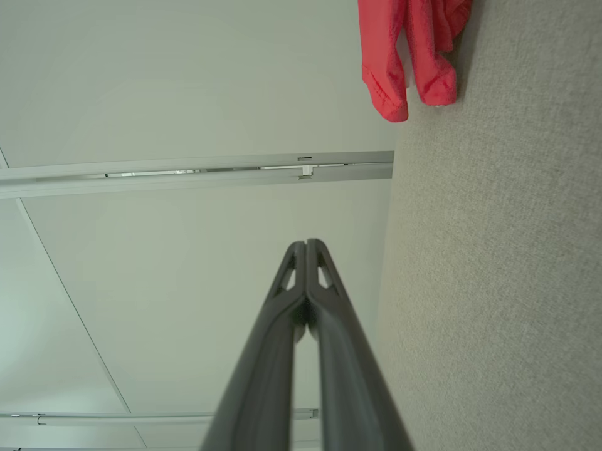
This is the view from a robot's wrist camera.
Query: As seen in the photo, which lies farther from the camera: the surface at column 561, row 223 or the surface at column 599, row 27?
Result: The surface at column 561, row 223.
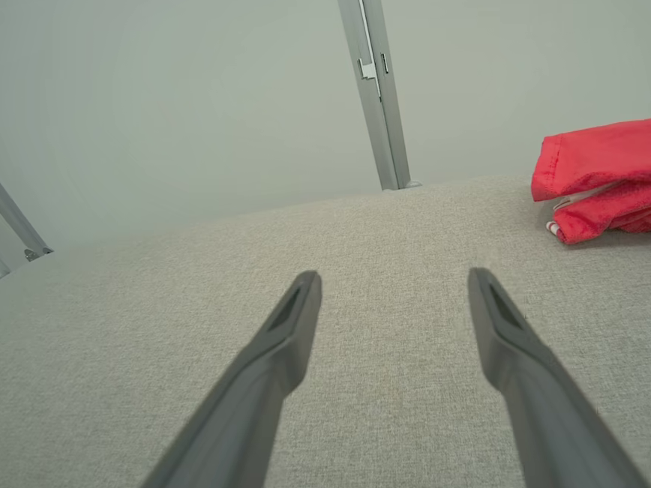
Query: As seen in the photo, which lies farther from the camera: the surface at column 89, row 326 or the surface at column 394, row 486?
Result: The surface at column 89, row 326.
